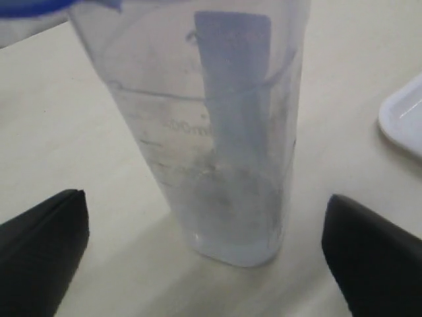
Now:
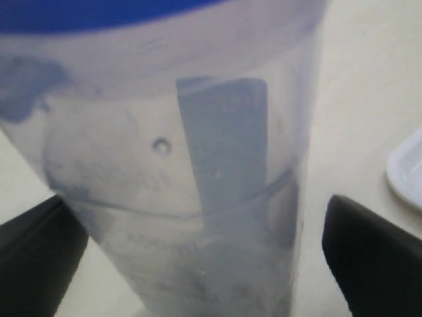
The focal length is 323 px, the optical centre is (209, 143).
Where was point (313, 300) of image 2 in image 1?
[304, 219]
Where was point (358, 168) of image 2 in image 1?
[353, 115]
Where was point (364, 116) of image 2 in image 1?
[364, 70]
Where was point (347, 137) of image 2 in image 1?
[346, 88]
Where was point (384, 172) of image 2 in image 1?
[376, 119]
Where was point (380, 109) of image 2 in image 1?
[379, 63]
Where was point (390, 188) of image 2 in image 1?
[380, 133]
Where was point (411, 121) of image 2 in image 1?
[407, 74]
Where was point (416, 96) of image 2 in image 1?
[415, 51]
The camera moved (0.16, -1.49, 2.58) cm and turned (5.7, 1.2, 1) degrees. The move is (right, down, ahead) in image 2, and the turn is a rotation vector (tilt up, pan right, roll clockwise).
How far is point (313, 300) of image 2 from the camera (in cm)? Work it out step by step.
Same point in image 1: (304, 219)
Lens distortion: small
Without the rotation = (304, 219) rotated by (-5.7, -1.2, -1) degrees = (301, 252)
Disparity in y = 252 - 300 = -48 px
Pixels from centre = 252 - 143 = 109 px
Depth = (focal length * move down - pixels from centre * move ahead) / disparity = (323 * (-1.49) - 109 * 2.58) / (-48) = (-481.27 - 281.22) / (-48) = -762.49 / (-48) = 15.9 cm
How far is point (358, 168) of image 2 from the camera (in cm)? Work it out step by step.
Same point in image 1: (353, 115)
Lens distortion: small
Without the rotation = (353, 115) rotated by (-5.7, -1.2, -1) degrees = (344, 145)
Disparity in y = 145 - 168 = -23 px
Pixels from centre = 145 - 143 = 2 px
Depth = (focal length * move down - pixels from centre * move ahead) / disparity = (323 * (-1.49) - 2 * 2.58) / (-23) = (-481.27 - 5.16) / (-23) = -486.43 / (-23) = 21.1 cm
